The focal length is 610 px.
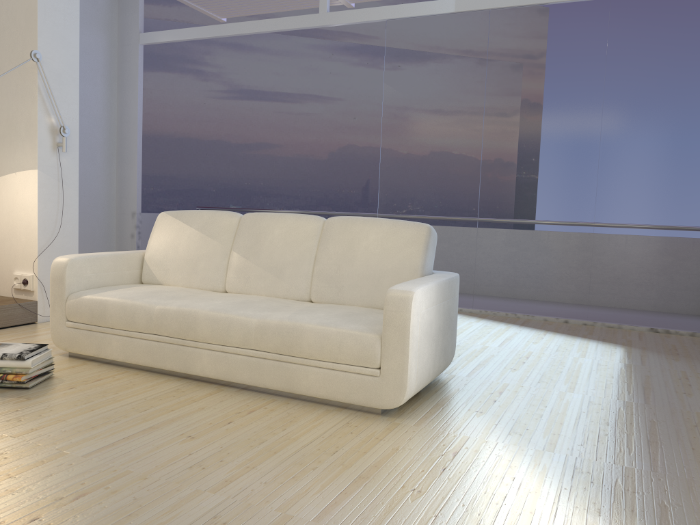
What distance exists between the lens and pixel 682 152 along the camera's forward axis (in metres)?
4.86

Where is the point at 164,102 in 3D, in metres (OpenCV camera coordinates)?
(-3.18, -2.74, 10.40)

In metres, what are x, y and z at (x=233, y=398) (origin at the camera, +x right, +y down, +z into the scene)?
(-0.54, 0.63, 2.79)

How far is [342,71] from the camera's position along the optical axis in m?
11.2

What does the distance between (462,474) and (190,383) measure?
4.94 feet

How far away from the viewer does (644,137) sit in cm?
497

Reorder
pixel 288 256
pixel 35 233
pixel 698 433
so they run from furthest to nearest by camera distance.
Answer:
1. pixel 35 233
2. pixel 288 256
3. pixel 698 433

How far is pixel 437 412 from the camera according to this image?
2.72 meters

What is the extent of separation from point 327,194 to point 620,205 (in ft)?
22.4

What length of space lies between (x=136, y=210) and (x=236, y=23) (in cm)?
246

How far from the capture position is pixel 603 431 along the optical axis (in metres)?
2.56

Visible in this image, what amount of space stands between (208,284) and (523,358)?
2027 millimetres

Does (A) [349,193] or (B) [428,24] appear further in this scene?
(A) [349,193]

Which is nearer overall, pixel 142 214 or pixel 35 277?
pixel 35 277

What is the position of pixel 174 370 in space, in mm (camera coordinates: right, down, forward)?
(-894, 549, 3091)

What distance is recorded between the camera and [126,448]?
2.17 meters

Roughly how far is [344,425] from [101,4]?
6.40 meters

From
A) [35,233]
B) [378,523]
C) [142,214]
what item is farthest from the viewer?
[142,214]

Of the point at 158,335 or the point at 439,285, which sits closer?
the point at 439,285

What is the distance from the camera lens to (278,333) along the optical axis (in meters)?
2.81

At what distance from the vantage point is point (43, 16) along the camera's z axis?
4189mm

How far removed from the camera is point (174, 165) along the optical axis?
1053 centimetres

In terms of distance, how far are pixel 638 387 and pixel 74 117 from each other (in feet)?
13.7
